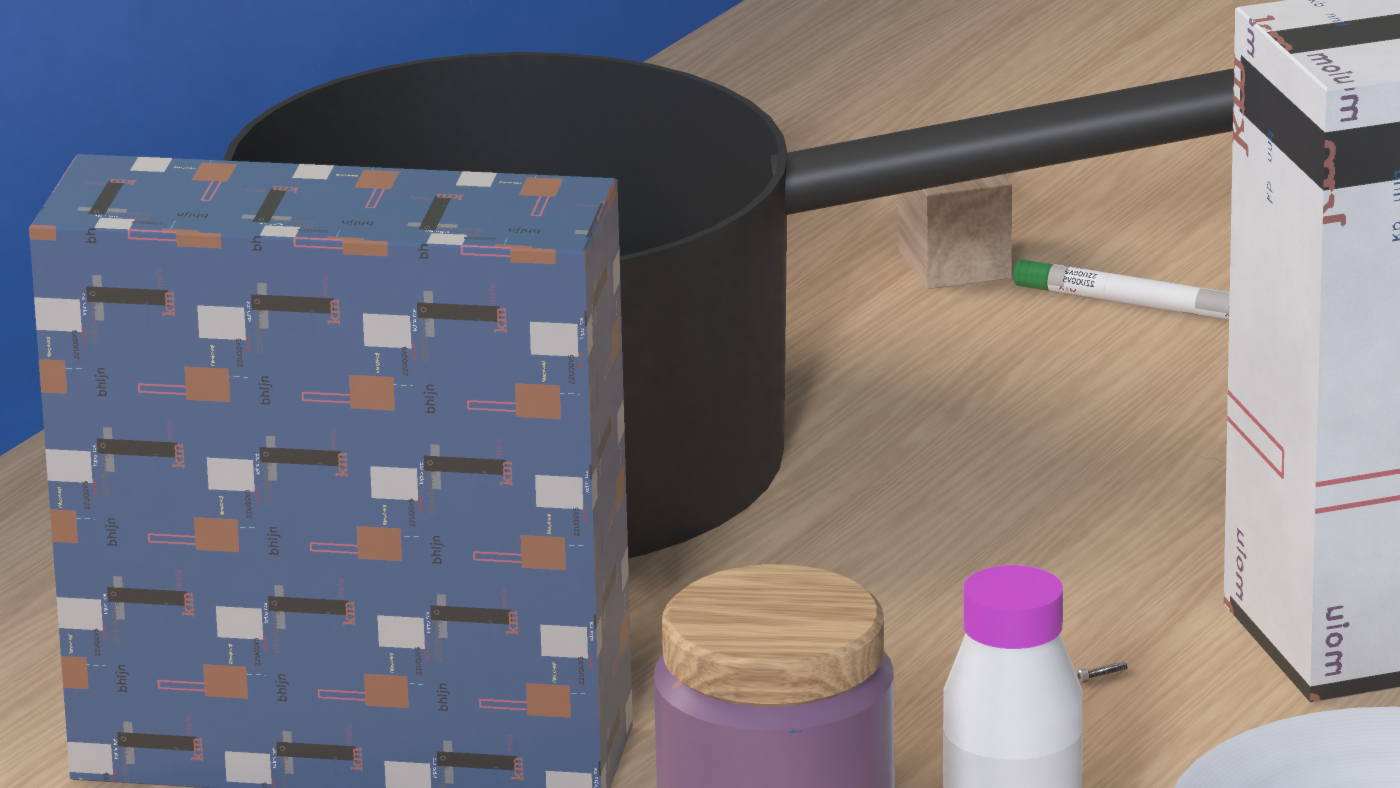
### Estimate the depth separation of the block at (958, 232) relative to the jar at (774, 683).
By about 1.9 ft.

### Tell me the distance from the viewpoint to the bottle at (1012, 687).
Roughly 5.9 ft.

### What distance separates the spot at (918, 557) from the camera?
It's roughly 6.8 ft from the lens.

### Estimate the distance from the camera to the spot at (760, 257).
The spot at (760, 257) sits about 6.8 ft away.

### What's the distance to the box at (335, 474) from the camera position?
Approximately 6.2 ft.

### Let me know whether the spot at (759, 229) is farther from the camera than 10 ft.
no

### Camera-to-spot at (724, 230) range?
6.7 ft, roughly.

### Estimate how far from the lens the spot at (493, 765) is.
Around 6.3 ft.

